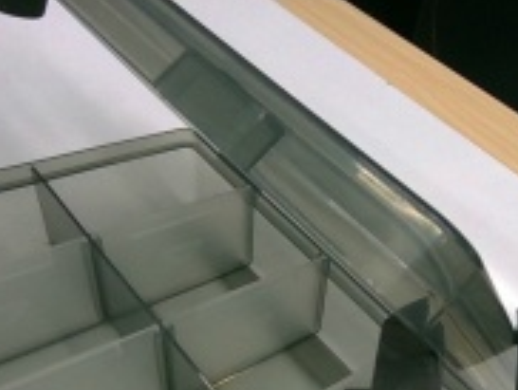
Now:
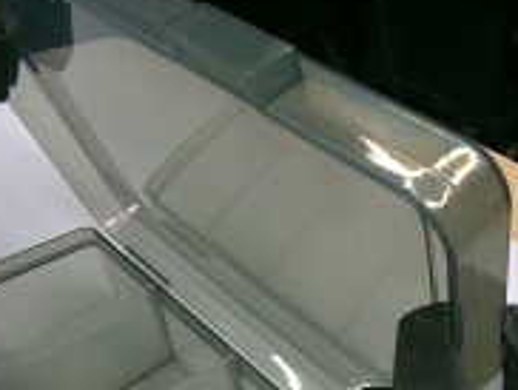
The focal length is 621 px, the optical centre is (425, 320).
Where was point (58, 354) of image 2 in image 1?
[160, 235]
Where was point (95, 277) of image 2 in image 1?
[187, 178]
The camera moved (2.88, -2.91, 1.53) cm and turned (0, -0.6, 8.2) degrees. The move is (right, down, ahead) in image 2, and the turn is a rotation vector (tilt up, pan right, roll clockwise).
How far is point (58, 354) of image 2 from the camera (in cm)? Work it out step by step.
In image 1: (160, 235)
Lens distortion: small
Corrected for the turn = (160, 235) rotated by (0, 0.6, -8.2) degrees = (158, 273)
Shift in x = 158 − 58 = 100 px
Pixels from centre = 158 − 425 = -267 px
Depth = (focal length × move right − pixels from centre × move ahead) / shift = (621 × 2.88 − (-267) × 1.53) / 100 = (1788.48 − (-408.51)) / 100 = 2196.99 / 100 = 22.0 cm
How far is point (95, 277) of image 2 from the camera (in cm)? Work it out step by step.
In image 1: (187, 178)
Lens distortion: small
Corrected for the turn = (187, 178) rotated by (0, 0.6, -8.2) degrees = (177, 213)
Shift in x = 177 − 95 = 82 px
Pixels from centre = 177 − 425 = -248 px
Depth = (focal length × move right − pixels from centre × move ahead) / shift = (621 × 2.88 − (-248) × 1.53) / 82 = (1788.48 − (-379.44)) / 82 = 2167.92 / 82 = 26.4 cm
